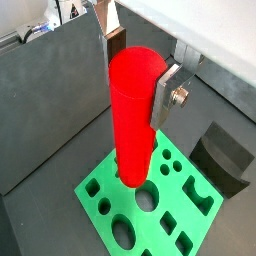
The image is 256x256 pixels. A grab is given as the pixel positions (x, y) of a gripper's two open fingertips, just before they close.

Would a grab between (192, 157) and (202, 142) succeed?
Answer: No

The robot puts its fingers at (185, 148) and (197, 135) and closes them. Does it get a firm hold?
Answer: No

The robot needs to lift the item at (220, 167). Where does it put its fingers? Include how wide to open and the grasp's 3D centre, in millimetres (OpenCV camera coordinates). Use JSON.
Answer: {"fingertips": [[197, 167], [217, 156]], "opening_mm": 61, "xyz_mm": [203, 60, 382]}

